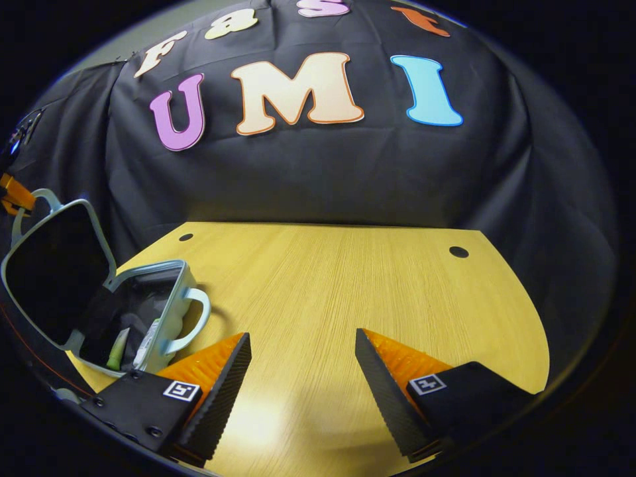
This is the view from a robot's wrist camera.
[request] In this picture, how far from the camera is the spot at [151, 139]? Reply in plain English.
[reply] That's 23 in.
[request] Quick one: the spot at [324, 379] nearer the lens than the spot at [232, 367]?
[reply] no
[request] What is the depth value of the spot at [247, 359]? Reply in plain English.
[reply] I'd estimate 5 in.
